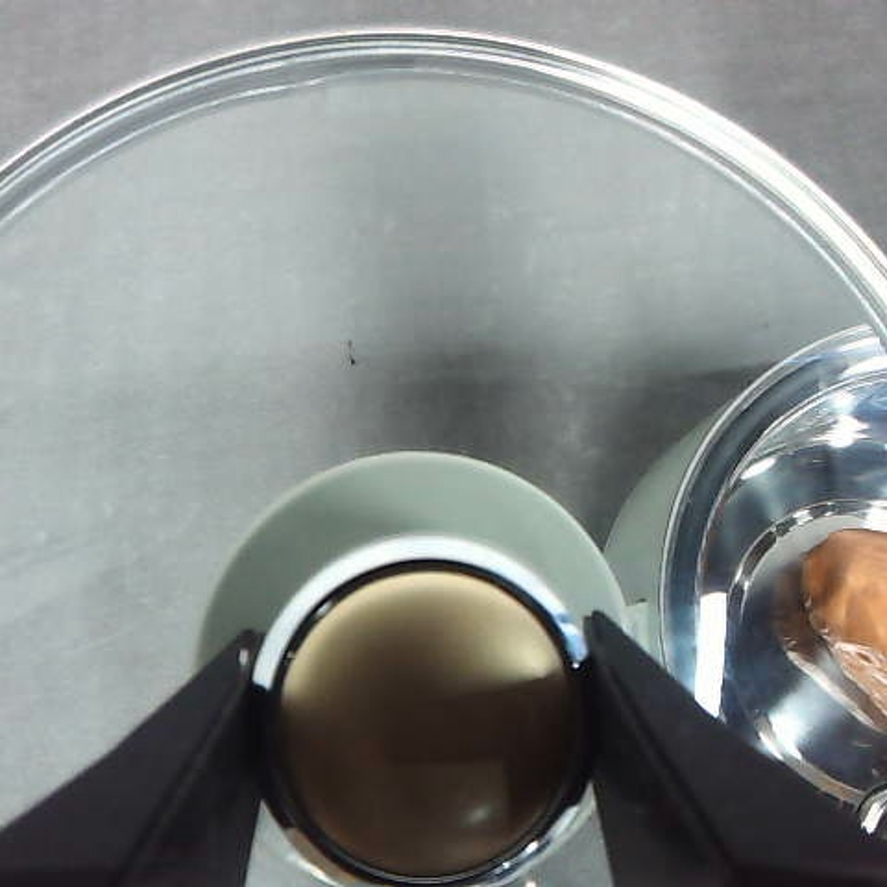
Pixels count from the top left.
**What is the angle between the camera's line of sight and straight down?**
Approximately 18°.

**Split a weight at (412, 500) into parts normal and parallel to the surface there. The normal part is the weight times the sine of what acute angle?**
Approximately 54°.

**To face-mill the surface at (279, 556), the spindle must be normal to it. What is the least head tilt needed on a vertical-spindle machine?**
Approximately 34°.

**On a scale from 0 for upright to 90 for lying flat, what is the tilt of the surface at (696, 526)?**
Approximately 49°.

